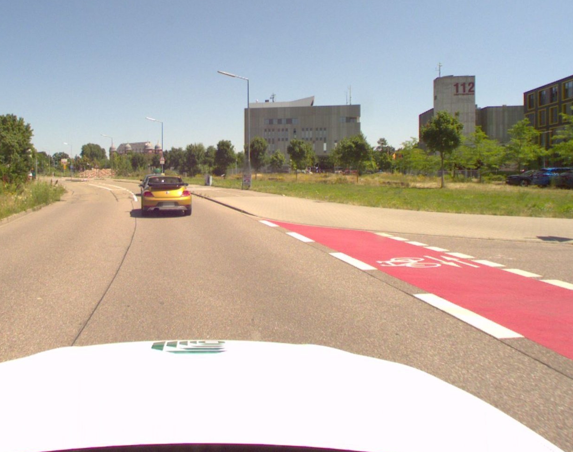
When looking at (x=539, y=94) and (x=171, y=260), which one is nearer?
(x=171, y=260)

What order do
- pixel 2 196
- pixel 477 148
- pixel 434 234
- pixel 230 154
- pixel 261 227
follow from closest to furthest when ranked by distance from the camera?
pixel 434 234 < pixel 261 227 < pixel 2 196 < pixel 477 148 < pixel 230 154

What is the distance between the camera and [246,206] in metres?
18.9

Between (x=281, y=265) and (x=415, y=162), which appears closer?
(x=281, y=265)

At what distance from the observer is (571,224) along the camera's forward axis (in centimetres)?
1386

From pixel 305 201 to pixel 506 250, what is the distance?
1175cm

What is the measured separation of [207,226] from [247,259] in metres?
5.07

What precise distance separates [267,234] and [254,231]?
76 cm

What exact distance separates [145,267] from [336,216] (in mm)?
9129

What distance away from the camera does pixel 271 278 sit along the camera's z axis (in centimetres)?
688

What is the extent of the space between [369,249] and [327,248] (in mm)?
774

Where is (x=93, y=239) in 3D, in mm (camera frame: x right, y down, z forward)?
(-4580, 371, 10152)

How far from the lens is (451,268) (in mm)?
7712

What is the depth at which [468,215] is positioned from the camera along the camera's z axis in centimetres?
1557

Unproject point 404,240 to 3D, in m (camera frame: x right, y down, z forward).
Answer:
(2.36, 0.25, 10.64)

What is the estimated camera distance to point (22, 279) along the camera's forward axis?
615 cm

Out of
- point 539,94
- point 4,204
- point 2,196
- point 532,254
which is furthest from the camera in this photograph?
point 539,94

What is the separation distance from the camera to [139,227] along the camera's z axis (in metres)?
12.5

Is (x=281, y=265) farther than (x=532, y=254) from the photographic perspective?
No

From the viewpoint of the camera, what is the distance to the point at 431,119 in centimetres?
3829

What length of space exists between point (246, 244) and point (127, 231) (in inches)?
149

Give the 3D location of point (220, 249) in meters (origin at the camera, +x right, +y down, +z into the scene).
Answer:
(-1.38, 0.47, 9.15)

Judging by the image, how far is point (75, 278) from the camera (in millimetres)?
6305
